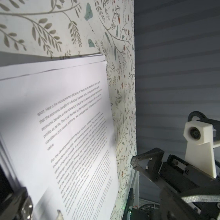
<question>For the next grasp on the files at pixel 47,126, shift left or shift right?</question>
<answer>left</answer>
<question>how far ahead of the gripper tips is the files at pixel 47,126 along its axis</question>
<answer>1.9 in</answer>
